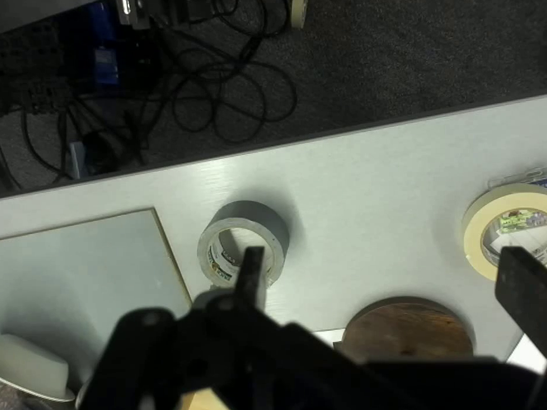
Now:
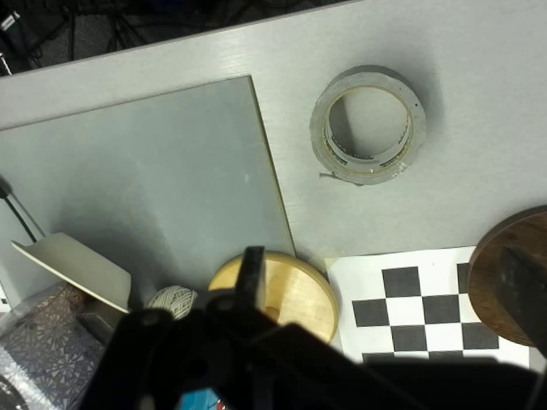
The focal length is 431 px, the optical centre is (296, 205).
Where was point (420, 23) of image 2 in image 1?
[277, 173]
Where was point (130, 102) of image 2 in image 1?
[59, 228]
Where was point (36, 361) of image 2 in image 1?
out of view
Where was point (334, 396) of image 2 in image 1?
on the gripper
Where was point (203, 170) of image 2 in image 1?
[123, 277]
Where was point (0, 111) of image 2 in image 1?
out of view
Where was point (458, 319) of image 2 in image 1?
hidden
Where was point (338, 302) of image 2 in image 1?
hidden
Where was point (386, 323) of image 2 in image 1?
hidden
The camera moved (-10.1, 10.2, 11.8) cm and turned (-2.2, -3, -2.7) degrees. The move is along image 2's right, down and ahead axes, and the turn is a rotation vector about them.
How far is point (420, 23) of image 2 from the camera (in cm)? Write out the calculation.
Same point in image 1: (277, 173)
Lens distortion: small
Corrected for the turn = (277, 173) rotated by (2.2, 3, 2.7) degrees = (301, 156)
Shift in y = 156 - 23 = 133 px
Pixels from centre = 156 - 205 = -49 px
Depth = (focal length * move down - pixels from centre * move ahead) / shift = (431 * 10.2 - (-49) * 11.8) / 133 = (4396.2 - (-578.2)) / 133 = 4974.4 / 133 = 37.4 cm
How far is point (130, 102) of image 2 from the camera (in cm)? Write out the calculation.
Same point in image 1: (59, 228)
Lens distortion: small
Corrected for the turn = (59, 228) rotated by (2.2, 3, 2.7) degrees = (87, 201)
Shift in y = 201 - 102 = 99 px
Pixels from centre = 201 - 205 = -4 px
Depth = (focal length * move down - pixels from centre * move ahead) / shift = (431 * 10.2 - (-4) * 11.8) / 99 = (4396.2 - (-47.2)) / 99 = 4443.4 / 99 = 44.9 cm
